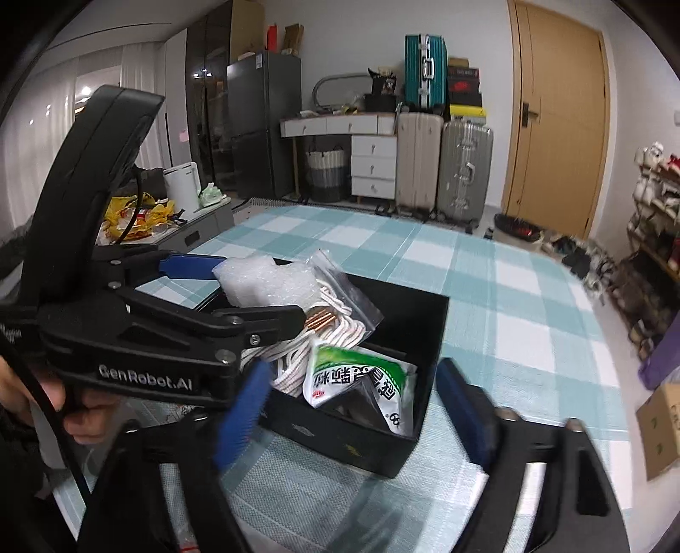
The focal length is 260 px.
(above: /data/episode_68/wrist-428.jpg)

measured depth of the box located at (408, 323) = 0.222 metres
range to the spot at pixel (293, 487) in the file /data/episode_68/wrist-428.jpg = 0.142 metres
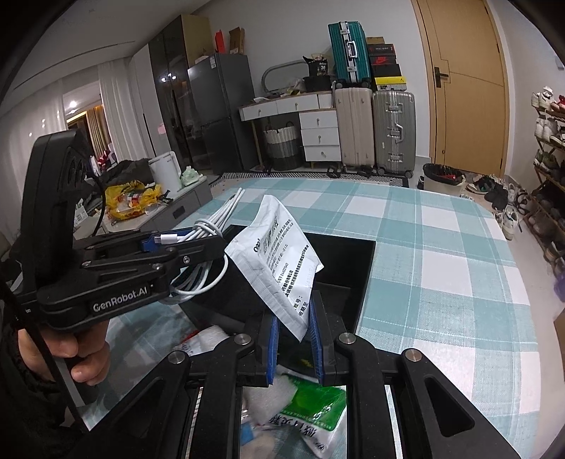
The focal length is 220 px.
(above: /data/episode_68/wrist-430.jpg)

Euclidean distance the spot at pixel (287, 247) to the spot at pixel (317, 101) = 1.910 metres
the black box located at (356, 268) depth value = 0.234 metres
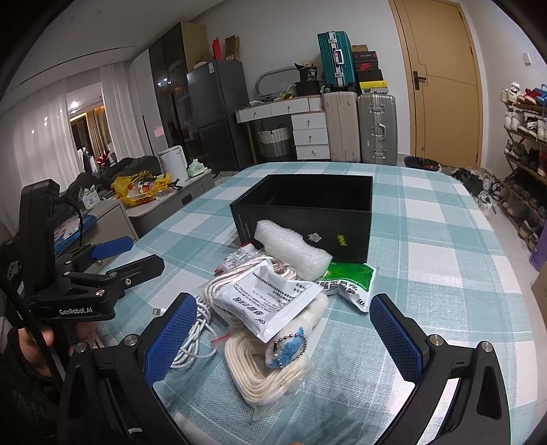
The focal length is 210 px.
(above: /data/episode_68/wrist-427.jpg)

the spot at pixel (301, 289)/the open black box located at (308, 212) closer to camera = The spot at pixel (301, 289)
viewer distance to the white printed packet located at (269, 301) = 0.148 metres
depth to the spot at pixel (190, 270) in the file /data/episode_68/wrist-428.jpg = 0.166 metres
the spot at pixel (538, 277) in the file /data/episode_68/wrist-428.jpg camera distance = 0.365 metres
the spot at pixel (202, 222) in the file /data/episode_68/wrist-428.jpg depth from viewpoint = 0.968 metres
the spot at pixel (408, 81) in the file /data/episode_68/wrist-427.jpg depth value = 1.454 metres
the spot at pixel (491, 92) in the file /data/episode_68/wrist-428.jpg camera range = 1.380 metres
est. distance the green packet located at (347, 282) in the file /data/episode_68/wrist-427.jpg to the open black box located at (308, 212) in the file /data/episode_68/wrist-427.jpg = 0.087 metres
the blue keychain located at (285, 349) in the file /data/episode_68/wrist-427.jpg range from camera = 0.123 metres
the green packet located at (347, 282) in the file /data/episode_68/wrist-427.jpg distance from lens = 0.209 metres
